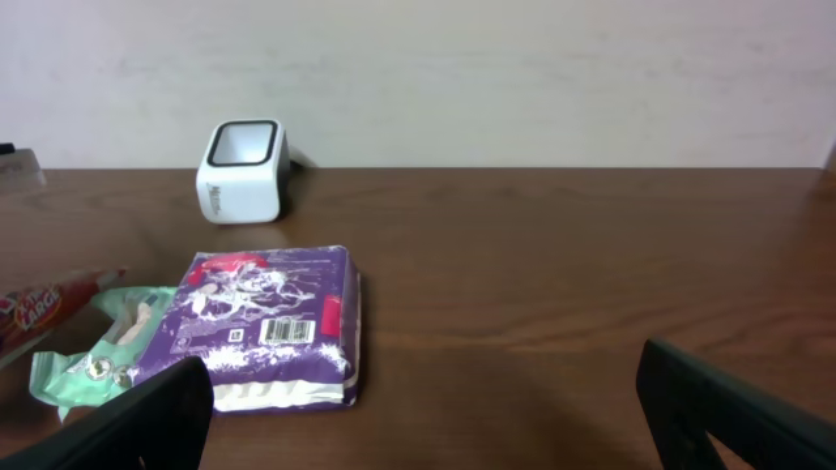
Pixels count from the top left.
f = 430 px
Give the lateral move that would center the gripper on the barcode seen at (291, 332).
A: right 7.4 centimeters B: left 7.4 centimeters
B
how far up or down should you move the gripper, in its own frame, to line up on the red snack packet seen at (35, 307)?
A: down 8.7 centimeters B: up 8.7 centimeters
A
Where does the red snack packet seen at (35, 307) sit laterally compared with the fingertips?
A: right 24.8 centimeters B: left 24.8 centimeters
B
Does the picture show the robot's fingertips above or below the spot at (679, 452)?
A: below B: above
B
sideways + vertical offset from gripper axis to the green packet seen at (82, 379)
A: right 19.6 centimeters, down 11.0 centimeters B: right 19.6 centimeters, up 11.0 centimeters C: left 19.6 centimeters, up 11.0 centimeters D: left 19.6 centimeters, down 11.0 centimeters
D
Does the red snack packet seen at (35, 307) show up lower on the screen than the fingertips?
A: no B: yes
A
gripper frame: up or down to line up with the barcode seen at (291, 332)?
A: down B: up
A
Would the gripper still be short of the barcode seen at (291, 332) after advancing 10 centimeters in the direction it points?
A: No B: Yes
B
